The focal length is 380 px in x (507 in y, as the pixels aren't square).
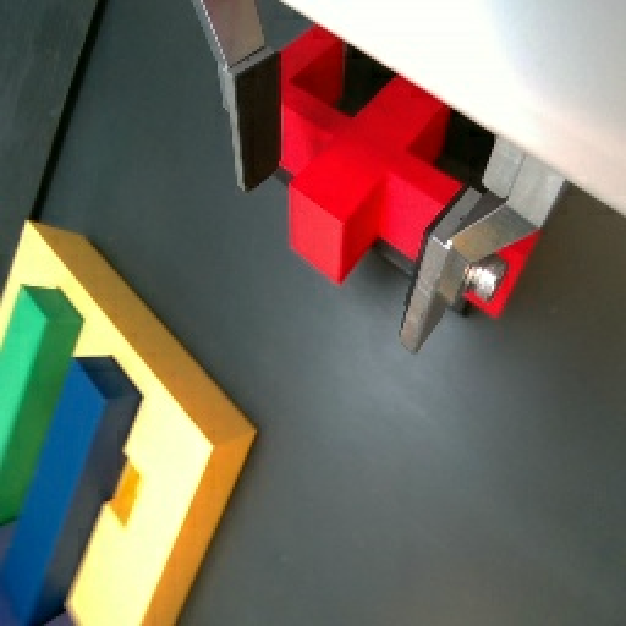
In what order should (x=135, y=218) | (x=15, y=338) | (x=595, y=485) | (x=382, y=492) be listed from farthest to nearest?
(x=135, y=218) → (x=15, y=338) → (x=382, y=492) → (x=595, y=485)

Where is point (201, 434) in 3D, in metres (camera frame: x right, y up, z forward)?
(-0.063, -0.054, 0.232)

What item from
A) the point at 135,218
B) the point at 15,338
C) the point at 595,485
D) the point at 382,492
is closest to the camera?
the point at 595,485

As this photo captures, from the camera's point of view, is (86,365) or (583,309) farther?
(86,365)

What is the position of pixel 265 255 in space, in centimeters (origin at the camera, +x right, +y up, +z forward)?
(-3.0, 3.3, 28.1)

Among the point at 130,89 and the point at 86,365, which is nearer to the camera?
the point at 86,365

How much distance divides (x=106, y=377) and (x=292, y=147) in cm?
16.1

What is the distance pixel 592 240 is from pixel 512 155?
14.5cm

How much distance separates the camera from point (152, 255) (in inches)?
12.91

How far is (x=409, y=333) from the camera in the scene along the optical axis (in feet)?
0.45

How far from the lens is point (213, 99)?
1.009ft

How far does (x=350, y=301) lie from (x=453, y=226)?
0.476ft

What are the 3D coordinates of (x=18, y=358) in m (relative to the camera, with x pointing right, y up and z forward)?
(-0.202, -0.023, 0.266)

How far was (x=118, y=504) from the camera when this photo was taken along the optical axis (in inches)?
10.63

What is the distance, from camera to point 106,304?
0.28 metres

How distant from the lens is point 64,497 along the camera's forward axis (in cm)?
23.9

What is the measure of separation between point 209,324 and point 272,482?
0.10m

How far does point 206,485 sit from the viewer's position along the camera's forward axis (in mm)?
242

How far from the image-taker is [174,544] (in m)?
0.24

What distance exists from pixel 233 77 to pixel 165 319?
0.683 ft

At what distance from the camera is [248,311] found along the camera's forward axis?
0.28 meters

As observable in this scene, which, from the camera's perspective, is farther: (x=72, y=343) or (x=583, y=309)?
(x=72, y=343)

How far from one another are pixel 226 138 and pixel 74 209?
183 mm
